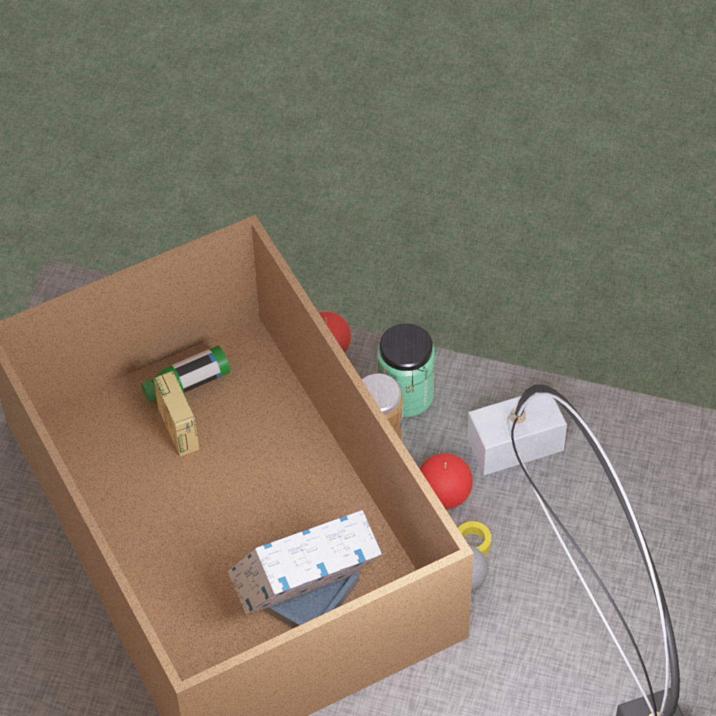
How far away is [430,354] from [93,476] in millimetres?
490

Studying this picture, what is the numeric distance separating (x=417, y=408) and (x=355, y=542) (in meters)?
0.304

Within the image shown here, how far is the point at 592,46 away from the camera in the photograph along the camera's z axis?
4413 millimetres

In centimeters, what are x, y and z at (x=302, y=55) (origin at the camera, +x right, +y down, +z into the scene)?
(-11.0, -59.9, 441.0)

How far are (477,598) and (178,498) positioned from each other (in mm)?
430

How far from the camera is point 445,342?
13.143 feet

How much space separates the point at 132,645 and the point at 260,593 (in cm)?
17.5

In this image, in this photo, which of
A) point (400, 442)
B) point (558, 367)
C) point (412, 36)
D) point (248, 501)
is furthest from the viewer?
point (412, 36)

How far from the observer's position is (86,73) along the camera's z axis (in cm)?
439.0

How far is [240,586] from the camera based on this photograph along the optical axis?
2.845 meters

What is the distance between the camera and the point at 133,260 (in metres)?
4.122

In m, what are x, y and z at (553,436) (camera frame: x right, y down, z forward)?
(0.265, 0.106, 3.018)

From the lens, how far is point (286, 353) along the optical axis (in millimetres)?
3132

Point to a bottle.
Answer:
(192, 371)

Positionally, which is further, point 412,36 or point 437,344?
point 412,36

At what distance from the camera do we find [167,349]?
123.61 inches

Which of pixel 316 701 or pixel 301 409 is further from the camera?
pixel 301 409

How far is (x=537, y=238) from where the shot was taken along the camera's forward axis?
413.9 cm
